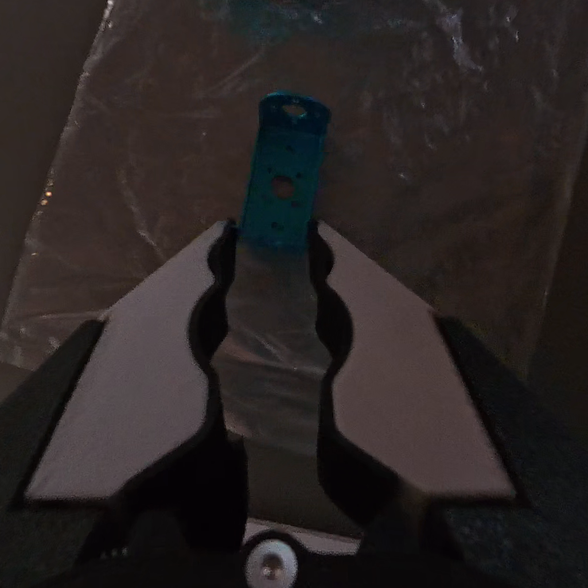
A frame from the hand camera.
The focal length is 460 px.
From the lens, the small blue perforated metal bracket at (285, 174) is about 14.6 centimetres away.
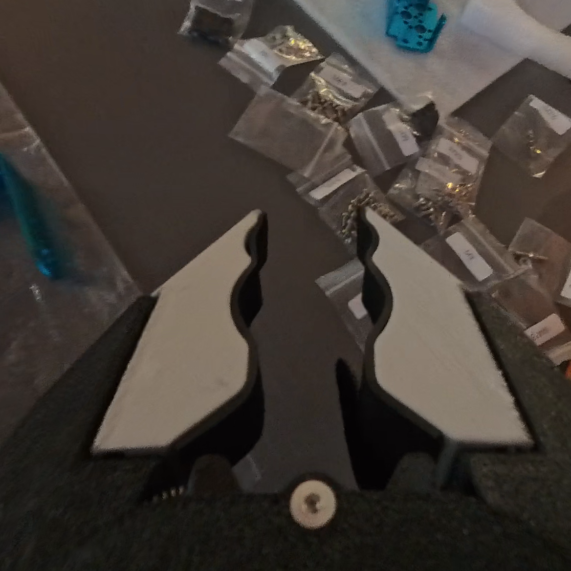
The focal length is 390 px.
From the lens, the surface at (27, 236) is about 18.1 centimetres away.
